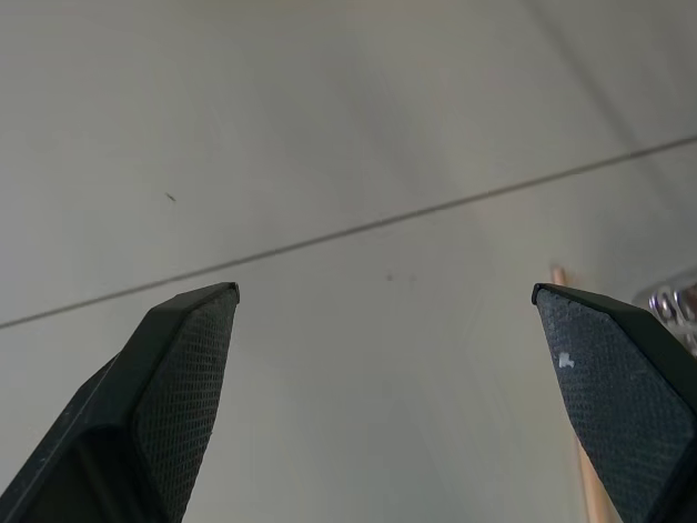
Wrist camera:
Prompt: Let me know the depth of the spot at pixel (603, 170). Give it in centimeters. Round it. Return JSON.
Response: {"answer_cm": 20}

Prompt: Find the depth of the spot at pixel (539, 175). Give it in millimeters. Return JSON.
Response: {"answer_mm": 204}

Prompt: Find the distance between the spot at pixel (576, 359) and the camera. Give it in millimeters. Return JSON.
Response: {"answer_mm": 86}

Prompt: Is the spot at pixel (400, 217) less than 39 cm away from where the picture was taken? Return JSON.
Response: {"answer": true}

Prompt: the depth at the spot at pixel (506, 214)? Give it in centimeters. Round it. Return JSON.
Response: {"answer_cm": 20}

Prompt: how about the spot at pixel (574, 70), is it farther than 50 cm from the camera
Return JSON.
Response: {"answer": false}

